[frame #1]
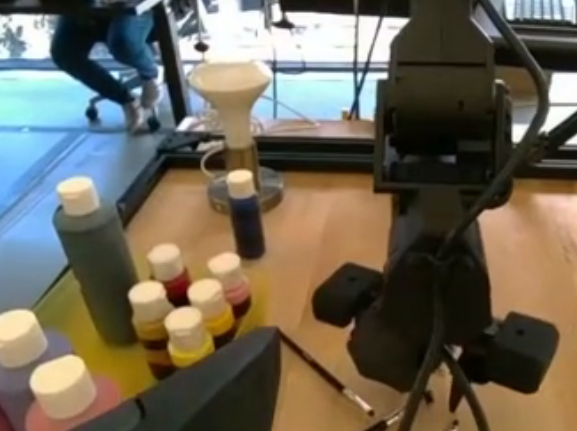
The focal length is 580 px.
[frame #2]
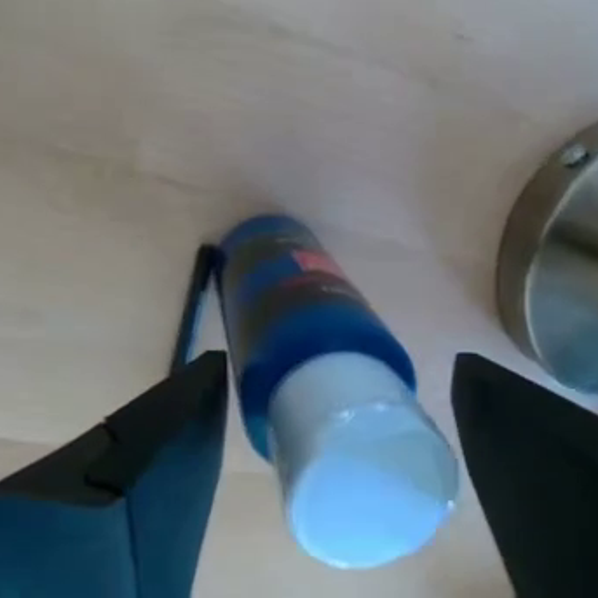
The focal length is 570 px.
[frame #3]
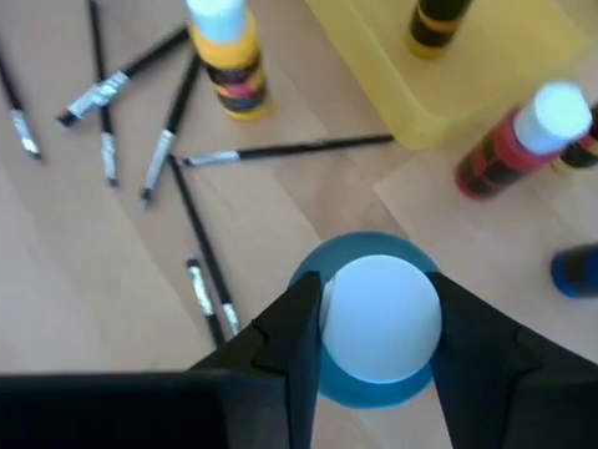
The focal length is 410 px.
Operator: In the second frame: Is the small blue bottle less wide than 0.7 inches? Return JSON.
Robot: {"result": false}
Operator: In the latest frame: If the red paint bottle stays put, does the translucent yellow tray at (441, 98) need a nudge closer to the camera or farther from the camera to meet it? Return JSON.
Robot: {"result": "closer"}
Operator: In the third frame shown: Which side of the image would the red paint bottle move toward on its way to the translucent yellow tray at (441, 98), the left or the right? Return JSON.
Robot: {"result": "left"}
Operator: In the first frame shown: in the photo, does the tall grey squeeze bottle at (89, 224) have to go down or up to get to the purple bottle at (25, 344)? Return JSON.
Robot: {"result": "down"}
